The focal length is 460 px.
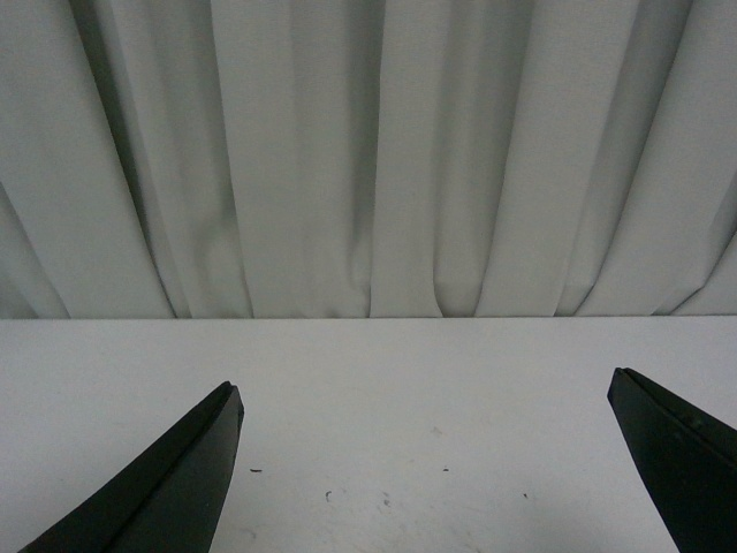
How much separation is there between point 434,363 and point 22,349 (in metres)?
0.474

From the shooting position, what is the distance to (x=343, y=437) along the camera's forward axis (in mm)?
416

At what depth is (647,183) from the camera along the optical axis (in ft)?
1.492

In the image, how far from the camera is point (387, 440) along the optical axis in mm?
412

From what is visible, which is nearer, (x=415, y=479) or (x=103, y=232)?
(x=415, y=479)

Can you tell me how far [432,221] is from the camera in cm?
47.4

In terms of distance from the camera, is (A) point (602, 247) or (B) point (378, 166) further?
(A) point (602, 247)

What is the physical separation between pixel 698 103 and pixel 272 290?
1.524 ft

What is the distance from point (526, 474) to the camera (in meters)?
0.380

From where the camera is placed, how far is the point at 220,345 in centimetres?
53.2

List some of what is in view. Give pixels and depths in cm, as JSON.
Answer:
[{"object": "white table", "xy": [380, 381], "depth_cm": 47.8}]

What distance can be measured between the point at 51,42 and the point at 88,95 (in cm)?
4.6

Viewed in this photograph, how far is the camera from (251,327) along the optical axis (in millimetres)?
561

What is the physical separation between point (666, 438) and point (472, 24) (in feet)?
1.283

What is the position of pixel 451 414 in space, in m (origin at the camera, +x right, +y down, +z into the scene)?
(0.080, 0.127, 0.439)

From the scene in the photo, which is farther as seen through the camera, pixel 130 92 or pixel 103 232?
pixel 103 232

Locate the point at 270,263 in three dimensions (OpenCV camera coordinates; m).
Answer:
(-0.111, -0.021, 0.513)

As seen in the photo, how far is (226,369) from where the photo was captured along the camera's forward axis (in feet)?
1.628
